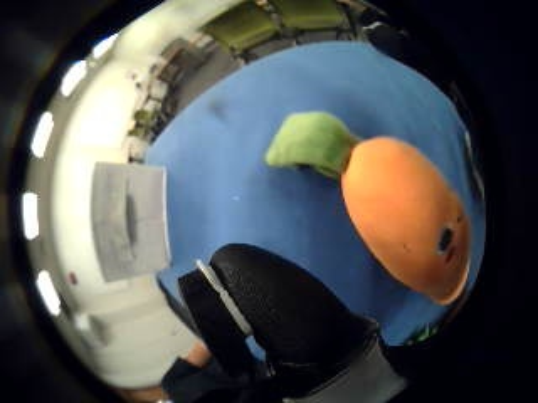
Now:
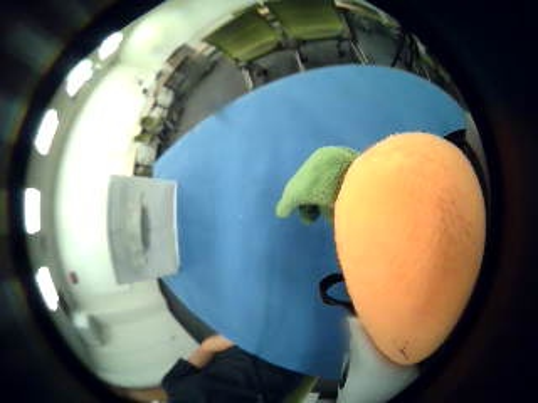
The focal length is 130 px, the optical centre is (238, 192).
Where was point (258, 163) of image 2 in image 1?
[252, 137]
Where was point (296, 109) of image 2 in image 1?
[294, 80]
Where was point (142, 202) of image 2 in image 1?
[127, 190]
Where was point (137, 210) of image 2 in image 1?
[121, 199]
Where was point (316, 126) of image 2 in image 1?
[317, 95]
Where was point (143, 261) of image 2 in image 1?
[130, 255]
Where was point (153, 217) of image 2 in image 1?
[140, 206]
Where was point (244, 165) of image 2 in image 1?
[237, 141]
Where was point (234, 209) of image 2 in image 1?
[226, 191]
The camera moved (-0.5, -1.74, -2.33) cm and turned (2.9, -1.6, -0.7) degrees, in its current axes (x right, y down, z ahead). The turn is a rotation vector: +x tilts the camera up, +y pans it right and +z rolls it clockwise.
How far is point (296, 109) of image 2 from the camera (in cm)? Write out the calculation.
Same point in image 1: (294, 80)
Lens distortion: too large to triangulate
Depth by eye ~ 13.9 cm
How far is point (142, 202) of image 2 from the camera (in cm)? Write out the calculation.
Same point in image 1: (127, 190)
Lens distortion: too large to triangulate
Depth by eye ~ 23.0 cm
